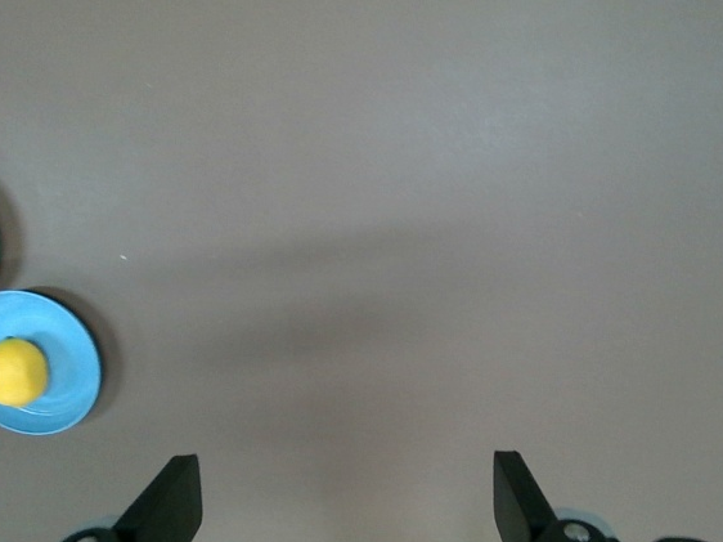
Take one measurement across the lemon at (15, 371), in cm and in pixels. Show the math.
Actual span ≈ 8.7 cm
Edges: (15, 339), (15, 407)
Span in pixels = 407 - 339 = 68 px
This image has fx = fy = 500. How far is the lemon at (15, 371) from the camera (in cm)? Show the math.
Distance = focal length · actual span / span in pixels = 500 · 8.7 / 68 = 64.0 cm
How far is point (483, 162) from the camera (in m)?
0.575
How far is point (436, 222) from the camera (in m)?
0.595
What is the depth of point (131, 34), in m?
0.568
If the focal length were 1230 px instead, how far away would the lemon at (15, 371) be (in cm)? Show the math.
Distance = focal length · actual span / span in pixels = 1230 · 8.7 / 68 = 157.4 cm
